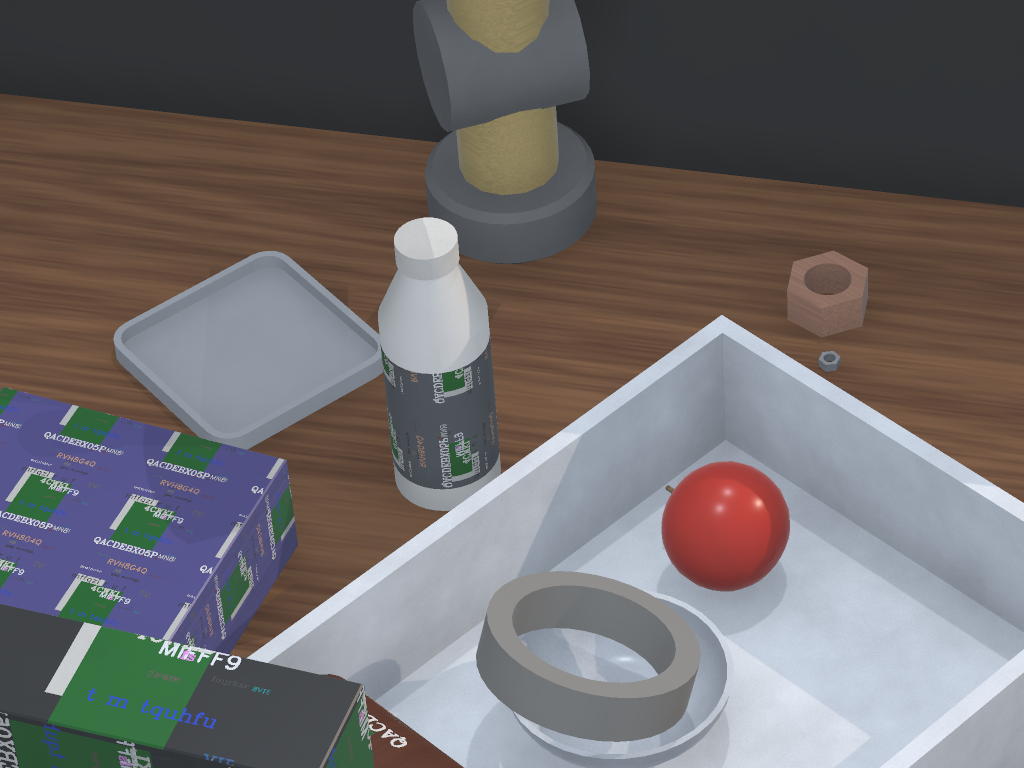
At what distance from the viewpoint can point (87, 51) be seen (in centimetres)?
219.4

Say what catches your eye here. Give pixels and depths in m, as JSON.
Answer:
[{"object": "bottle", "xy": [437, 371], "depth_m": 1.908}, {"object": "tray", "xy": [249, 350], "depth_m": 2.061}]

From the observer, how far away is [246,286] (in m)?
2.10

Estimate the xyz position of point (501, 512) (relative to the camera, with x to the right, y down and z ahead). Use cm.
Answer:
(-0.5, 6.0, 188.0)

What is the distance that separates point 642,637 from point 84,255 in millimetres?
438

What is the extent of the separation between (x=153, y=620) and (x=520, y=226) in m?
0.34

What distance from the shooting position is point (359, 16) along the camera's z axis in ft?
6.99

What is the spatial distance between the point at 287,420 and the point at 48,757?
1.693ft

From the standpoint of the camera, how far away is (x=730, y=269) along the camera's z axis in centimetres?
209.0

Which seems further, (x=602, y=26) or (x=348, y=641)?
(x=602, y=26)

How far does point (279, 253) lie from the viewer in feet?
6.90

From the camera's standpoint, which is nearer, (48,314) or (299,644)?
(299,644)

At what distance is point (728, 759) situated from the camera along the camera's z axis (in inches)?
72.44

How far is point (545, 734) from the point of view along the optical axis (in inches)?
72.53

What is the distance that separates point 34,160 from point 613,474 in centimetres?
43.2

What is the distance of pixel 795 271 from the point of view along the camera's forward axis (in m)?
2.06

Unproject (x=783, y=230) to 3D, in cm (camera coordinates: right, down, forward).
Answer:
(14.2, -8.1, 211.0)

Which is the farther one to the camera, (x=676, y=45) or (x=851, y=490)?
(x=676, y=45)
